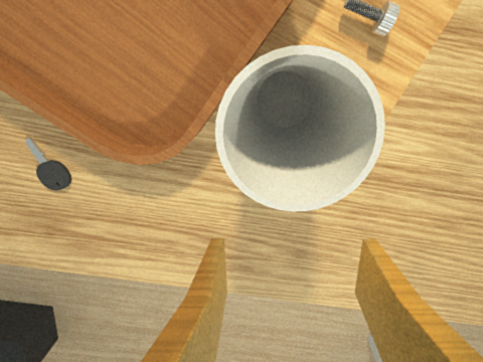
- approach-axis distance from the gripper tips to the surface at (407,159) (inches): 6
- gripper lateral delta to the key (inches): left: 7
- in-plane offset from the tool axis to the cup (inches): right: 1; up: 1
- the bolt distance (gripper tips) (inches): 7
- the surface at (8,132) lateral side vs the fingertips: left
